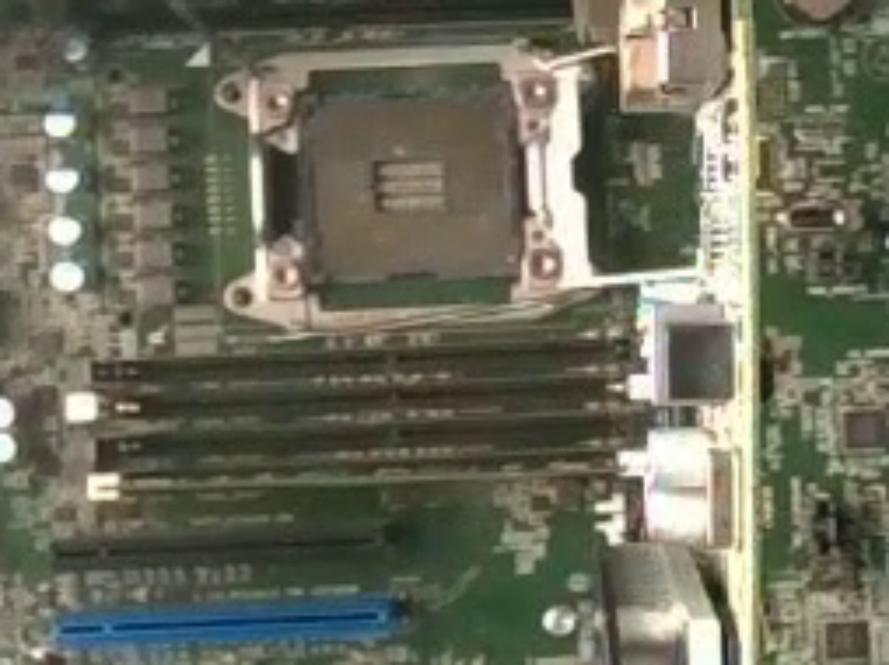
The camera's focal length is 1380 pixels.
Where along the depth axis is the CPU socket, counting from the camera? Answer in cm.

37.6 centimeters.

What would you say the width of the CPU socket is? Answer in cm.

8.7 centimeters.

